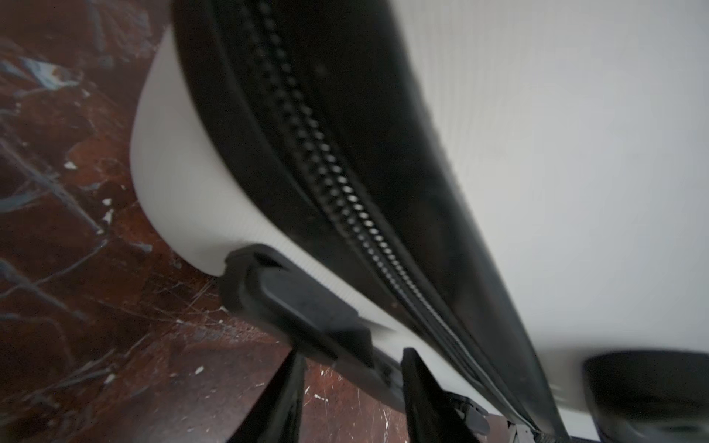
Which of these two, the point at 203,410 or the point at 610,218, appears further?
the point at 203,410

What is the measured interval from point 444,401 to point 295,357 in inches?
1.91

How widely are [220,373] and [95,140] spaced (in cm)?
10.8

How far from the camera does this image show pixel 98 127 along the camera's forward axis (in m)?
0.101

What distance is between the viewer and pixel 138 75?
0.382 ft

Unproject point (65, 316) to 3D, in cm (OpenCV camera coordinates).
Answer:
(-9.8, 3.1, 8.5)

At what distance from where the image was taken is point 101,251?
95mm

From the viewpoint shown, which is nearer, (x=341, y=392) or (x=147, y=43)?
(x=147, y=43)

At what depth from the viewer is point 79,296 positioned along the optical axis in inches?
3.47

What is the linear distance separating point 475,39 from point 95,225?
133 mm

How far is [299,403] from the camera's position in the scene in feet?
0.286

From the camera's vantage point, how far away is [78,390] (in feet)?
0.276

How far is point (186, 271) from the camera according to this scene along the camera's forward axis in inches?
4.57

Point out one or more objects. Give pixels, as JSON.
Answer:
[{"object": "black zipper", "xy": [345, 184]}, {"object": "black side handle", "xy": [307, 310]}]

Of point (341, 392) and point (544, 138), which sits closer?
point (544, 138)

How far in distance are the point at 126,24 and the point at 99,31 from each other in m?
0.013

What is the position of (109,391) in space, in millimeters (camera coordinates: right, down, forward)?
(-88, 58, 90)

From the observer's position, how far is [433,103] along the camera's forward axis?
40 millimetres
